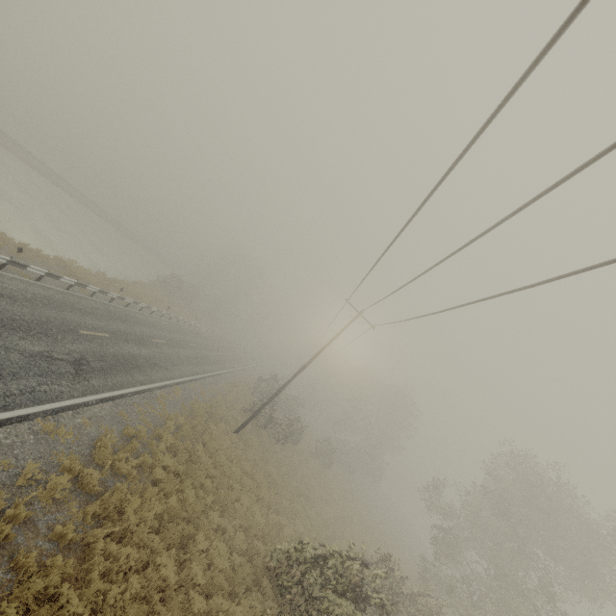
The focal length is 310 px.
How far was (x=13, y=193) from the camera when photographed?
26188 mm

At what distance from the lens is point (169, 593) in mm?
7664

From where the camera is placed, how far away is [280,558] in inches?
444

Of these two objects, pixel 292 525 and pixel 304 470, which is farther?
pixel 304 470

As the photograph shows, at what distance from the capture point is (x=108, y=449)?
949cm

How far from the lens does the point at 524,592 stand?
17062 millimetres

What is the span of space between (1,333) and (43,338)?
5.43 ft

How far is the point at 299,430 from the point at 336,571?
1979 centimetres

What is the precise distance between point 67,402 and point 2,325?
349 centimetres

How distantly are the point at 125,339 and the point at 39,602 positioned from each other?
46.4 ft

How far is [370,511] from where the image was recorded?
33.6 metres

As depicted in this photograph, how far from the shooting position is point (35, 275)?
1594 cm

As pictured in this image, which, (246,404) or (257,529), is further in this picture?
(246,404)

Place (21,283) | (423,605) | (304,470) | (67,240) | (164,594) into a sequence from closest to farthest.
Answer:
(164,594) → (21,283) → (423,605) → (304,470) → (67,240)

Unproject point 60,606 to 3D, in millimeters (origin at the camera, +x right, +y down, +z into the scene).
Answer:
(-4910, 5920, 6102)

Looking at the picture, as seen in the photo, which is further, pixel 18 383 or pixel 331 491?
pixel 331 491

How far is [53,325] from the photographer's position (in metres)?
13.0

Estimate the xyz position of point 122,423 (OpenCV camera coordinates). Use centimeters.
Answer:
(-719, 450, 1195)

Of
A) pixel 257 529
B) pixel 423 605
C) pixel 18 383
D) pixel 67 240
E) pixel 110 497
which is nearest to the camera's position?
pixel 110 497
